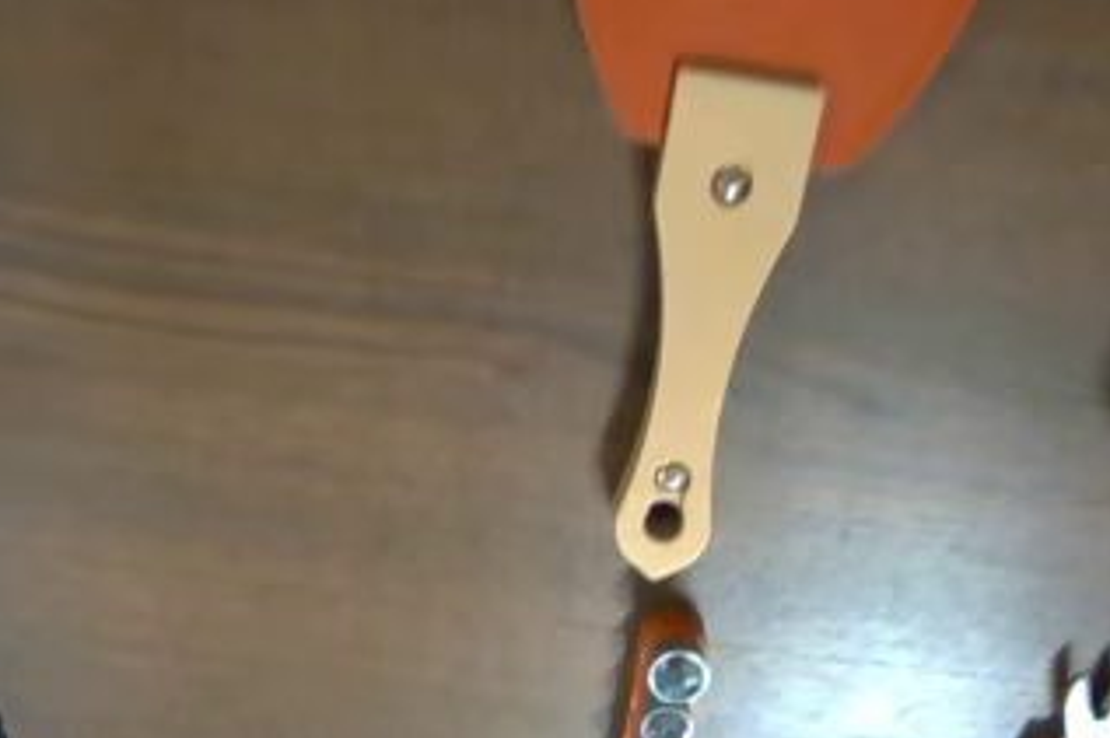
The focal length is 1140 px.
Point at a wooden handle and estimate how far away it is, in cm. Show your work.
Position in the image: (747, 117)
Opposite edges: (652, 578), (752, 77)
Apparent size = sqrt((752 - 652)^2 + (578 - 77)^2) = 511 px
True size ≈ 12.8 cm
Depth = focal length * true size / apparent size = 1140 * 12.8 / 511 = 28.6 cm
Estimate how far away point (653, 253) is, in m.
0.287
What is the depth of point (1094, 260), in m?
0.283
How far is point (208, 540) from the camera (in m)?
0.317
